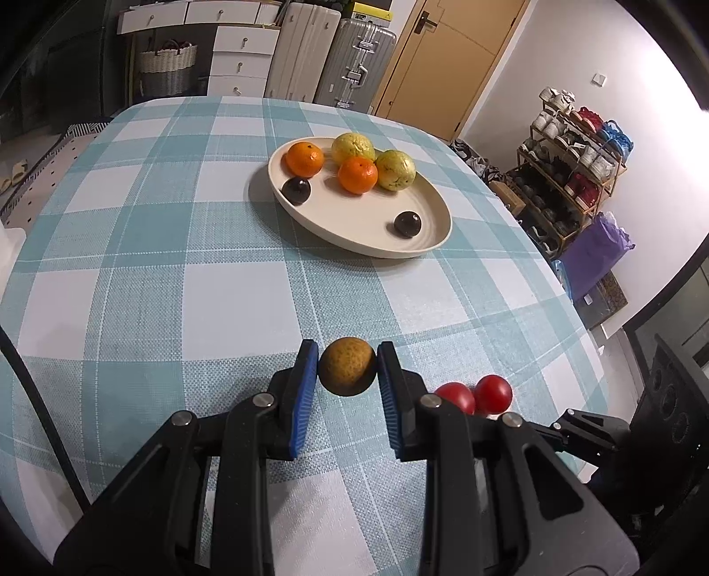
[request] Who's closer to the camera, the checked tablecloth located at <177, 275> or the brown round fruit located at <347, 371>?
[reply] brown round fruit
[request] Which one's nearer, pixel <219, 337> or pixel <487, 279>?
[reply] pixel <219, 337>
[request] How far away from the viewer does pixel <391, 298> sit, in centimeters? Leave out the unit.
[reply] 25
